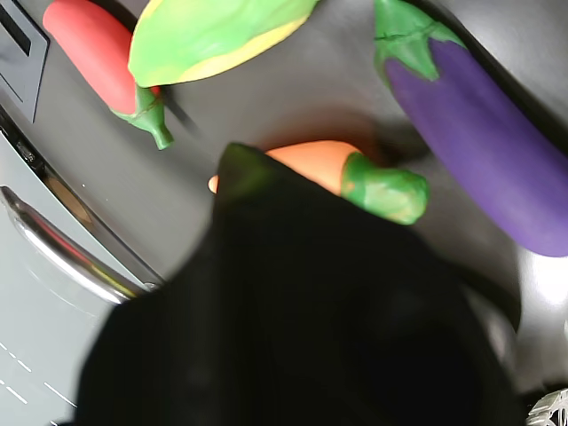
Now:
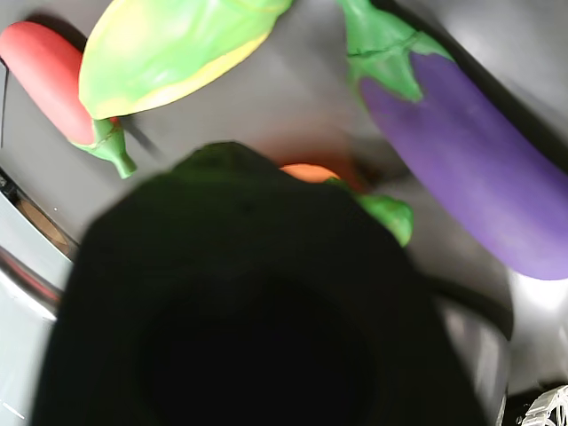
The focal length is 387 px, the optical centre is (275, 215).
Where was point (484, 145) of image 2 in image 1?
[492, 123]
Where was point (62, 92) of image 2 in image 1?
[108, 64]
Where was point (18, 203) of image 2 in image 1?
[45, 179]
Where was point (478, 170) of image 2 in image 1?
[487, 145]
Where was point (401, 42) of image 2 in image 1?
[421, 29]
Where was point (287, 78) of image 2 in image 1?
[321, 61]
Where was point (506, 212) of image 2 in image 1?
[512, 185]
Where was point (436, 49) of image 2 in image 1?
[451, 37]
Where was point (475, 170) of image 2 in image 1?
[484, 144]
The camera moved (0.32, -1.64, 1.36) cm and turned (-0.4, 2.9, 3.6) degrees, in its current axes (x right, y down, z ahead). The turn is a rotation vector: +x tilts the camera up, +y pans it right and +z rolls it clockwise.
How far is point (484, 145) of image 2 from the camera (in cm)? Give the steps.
Match in image 1: (492, 123)
Lens distortion: too large to triangulate
Estimated depth: about 10.5 cm
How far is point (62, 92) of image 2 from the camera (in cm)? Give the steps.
Match in image 1: (108, 64)
Lens distortion: too large to triangulate
Estimated depth: about 16.7 cm
